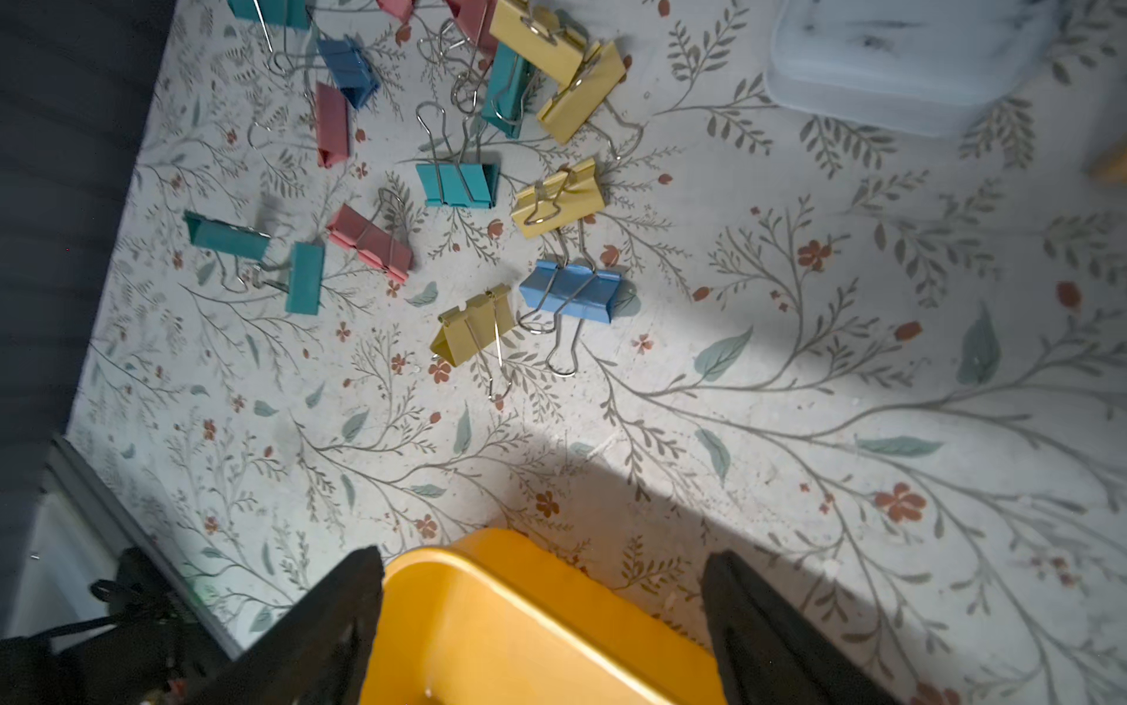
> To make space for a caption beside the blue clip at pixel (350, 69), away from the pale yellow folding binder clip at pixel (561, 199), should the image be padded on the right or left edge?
left
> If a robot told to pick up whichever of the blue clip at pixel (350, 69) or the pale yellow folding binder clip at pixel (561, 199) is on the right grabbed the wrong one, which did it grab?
the blue clip
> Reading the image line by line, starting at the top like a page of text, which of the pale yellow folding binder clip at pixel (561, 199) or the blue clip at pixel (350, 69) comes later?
the pale yellow folding binder clip
